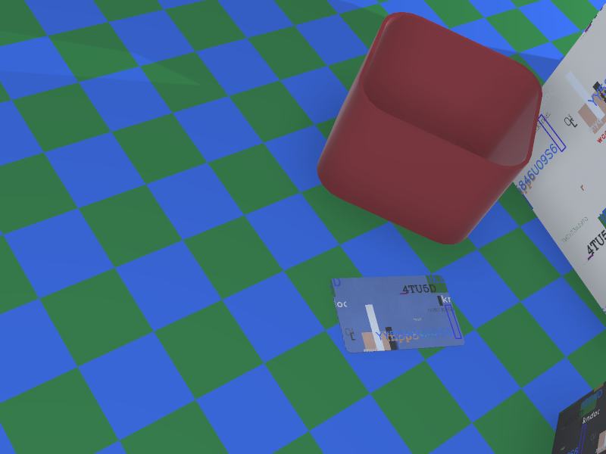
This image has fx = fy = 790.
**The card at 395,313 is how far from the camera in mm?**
approximately 525 mm

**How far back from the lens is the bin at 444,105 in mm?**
approximately 616 mm

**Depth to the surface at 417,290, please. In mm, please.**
approximately 540 mm

